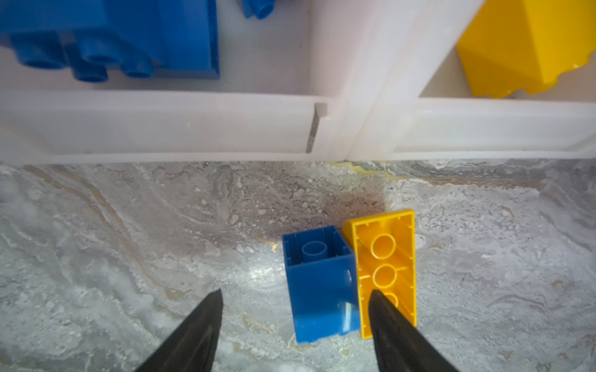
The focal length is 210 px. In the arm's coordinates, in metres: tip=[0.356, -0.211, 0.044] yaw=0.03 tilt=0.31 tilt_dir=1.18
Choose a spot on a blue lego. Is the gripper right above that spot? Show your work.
Blue lego: at (319, 257)
Where the gripper would land: (295, 300)
Error right in the image ≈ 0.013 m
Error up in the image ≈ 0.017 m
Image right, in the arm's axes = (cos(yaw), sin(yaw)) = (cos(0.03), sin(0.03)) = (1.000, 0.030)
Image up, in the arm's axes = (-sin(yaw), cos(yaw)) = (-0.030, 1.000)
Move = error right × image right + error up × image up = 0.013 × (1.000, 0.030) + 0.017 × (-0.030, 1.000) = (0.012, 0.017) m
Goal = tip + move = (0.356, -0.211) + (0.012, 0.017) = (0.368, -0.194) m
Length of the move = √(0.012² + 0.017²) = 0.021 m
Lined up (within 0.02 m)? 0.021 ≥ 0.02, so no
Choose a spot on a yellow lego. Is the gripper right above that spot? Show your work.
Yellow lego: at (379, 236)
Where the gripper would land: (295, 300)
Error right in the image ≈ 0.045 m
Error up in the image ≈ 0.022 m
Image right, in the arm's axes = (cos(yaw), sin(yaw)) = (cos(0.03), sin(0.03)) = (1.000, 0.030)
Image up, in the arm's axes = (-sin(yaw), cos(yaw)) = (-0.030, 1.000)
Move = error right × image right + error up × image up = 0.045 × (1.000, 0.030) + 0.022 × (-0.030, 1.000) = (0.044, 0.023) m
Goal = tip + move = (0.356, -0.211) + (0.044, 0.023) = (0.400, -0.188) m
Length of the move = √(0.044² + 0.023²) = 0.050 m
Lined up (within 0.02 m)? 0.050 ≥ 0.02, so no
